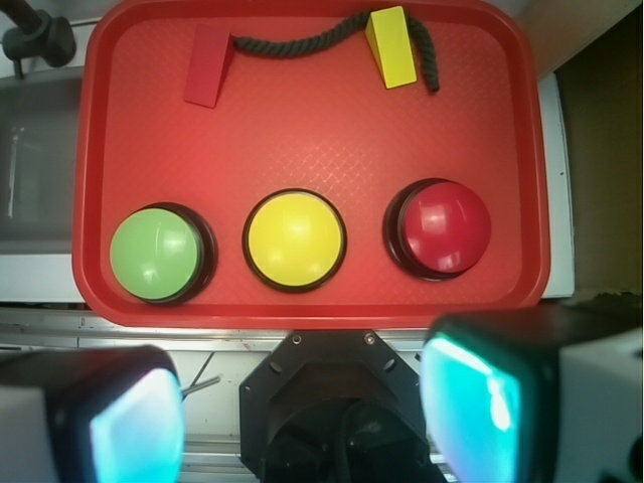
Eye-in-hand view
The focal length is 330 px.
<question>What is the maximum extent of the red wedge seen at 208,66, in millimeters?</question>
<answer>64 millimeters</answer>
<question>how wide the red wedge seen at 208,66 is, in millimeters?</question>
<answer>31 millimeters</answer>
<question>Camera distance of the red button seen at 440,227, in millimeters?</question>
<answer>252 millimeters</answer>
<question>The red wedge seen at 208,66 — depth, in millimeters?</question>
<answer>276 millimeters</answer>
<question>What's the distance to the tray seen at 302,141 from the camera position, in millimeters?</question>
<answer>286 millimeters</answer>
